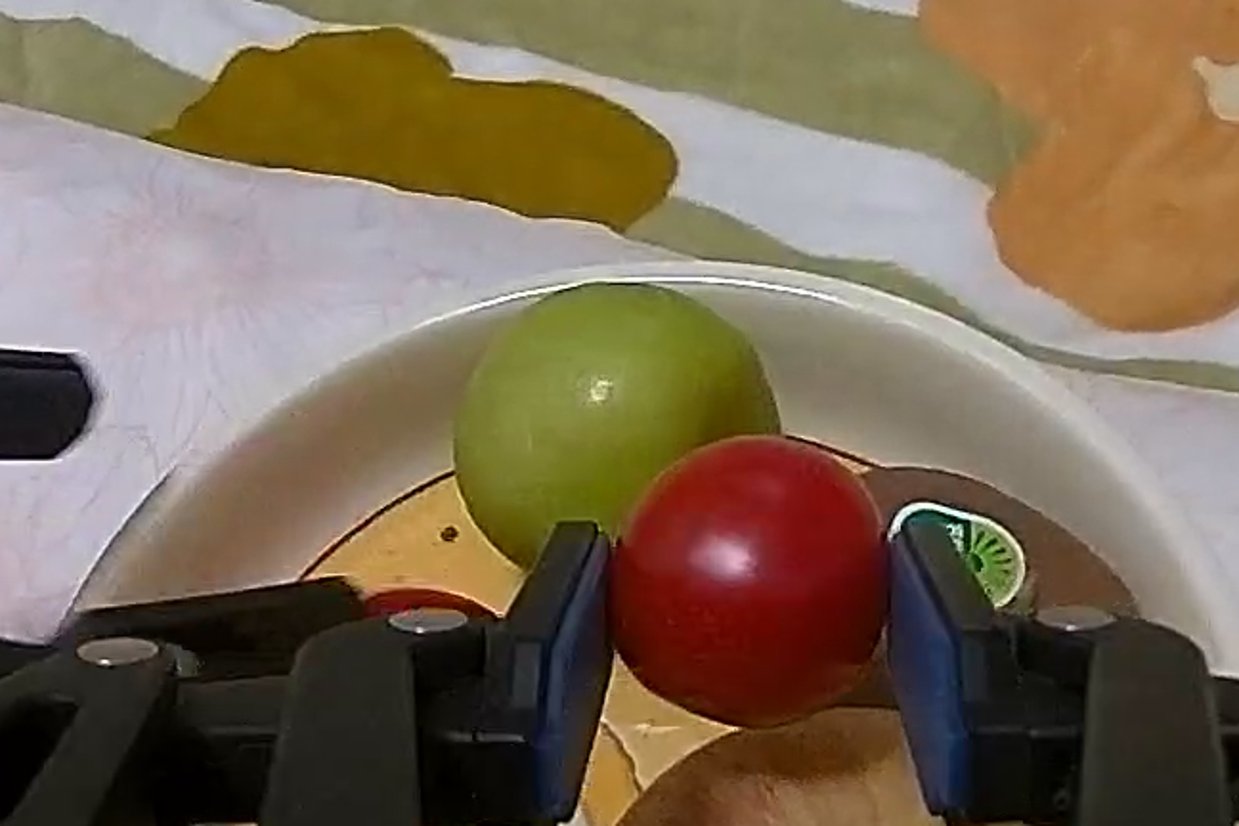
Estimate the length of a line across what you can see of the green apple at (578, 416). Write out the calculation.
True size ≈ 5.3 cm
Endpoints: (461, 491), (727, 322)
Size in the image = √((727 - 461)² + (491 - 322)²) = 315 px
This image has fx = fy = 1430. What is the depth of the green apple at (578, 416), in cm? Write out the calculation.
Depth = focal length × true size / size in the image = 1430 × 5.3 / 315 = 24.1 cm
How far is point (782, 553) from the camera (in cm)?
13.7
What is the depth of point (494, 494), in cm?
23.0
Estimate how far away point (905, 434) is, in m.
0.248
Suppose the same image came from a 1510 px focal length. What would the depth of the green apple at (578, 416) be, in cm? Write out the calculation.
Depth = focal length × true size / size in the image = 1510 × 5.3 / 315 = 25.4 cm
